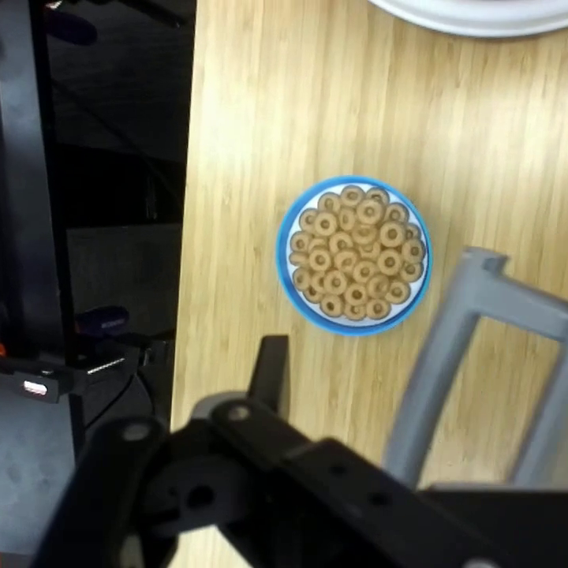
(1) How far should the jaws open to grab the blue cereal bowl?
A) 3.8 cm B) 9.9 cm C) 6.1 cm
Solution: B
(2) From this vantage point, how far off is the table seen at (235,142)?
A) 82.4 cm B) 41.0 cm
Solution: B
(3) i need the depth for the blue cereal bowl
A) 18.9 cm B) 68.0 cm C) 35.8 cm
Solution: C
